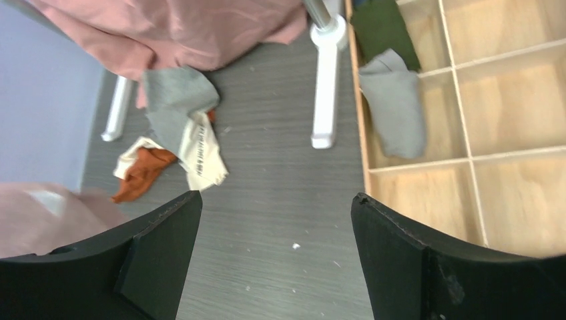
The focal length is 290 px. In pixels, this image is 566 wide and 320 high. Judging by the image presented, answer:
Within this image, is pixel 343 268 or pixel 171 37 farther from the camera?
pixel 171 37

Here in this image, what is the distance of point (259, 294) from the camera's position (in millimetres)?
437

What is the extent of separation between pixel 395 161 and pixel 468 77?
133 millimetres

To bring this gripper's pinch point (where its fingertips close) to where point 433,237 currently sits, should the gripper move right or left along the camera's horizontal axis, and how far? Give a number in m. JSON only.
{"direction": "right", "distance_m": 0.049}

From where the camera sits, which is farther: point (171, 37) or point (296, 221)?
point (171, 37)

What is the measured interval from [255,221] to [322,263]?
0.412 ft

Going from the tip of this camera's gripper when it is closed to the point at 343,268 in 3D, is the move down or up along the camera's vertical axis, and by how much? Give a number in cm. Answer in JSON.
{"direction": "down", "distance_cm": 12.4}

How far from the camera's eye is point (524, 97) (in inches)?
13.05

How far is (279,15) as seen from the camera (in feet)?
1.465

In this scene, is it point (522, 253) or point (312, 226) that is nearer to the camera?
point (522, 253)

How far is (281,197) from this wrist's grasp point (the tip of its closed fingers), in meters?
0.305

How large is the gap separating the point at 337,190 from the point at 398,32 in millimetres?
220

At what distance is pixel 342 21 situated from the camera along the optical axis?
0.432m

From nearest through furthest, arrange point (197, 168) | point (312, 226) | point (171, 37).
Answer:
point (312, 226) < point (171, 37) < point (197, 168)

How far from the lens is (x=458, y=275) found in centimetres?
6.1

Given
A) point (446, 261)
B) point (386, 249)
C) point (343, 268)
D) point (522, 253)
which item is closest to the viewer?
point (446, 261)

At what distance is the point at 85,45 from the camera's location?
21.50 inches

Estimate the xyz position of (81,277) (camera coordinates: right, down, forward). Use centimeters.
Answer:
(-4.3, 2.4, 6.1)

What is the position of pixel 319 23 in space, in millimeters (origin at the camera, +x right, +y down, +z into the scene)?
(58, -203, 415)

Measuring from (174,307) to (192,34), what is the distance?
400mm

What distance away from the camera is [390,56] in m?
0.342

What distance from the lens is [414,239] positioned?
0.084m

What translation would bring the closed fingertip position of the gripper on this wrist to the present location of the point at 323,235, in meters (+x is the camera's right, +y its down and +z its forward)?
(0.065, 0.084, 0.262)

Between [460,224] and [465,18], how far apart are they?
26.7 centimetres

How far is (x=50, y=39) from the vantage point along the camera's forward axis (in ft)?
2.320

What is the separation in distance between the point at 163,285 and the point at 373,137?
335 mm

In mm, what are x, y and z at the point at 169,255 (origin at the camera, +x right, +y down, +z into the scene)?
(-42, 35, 110)
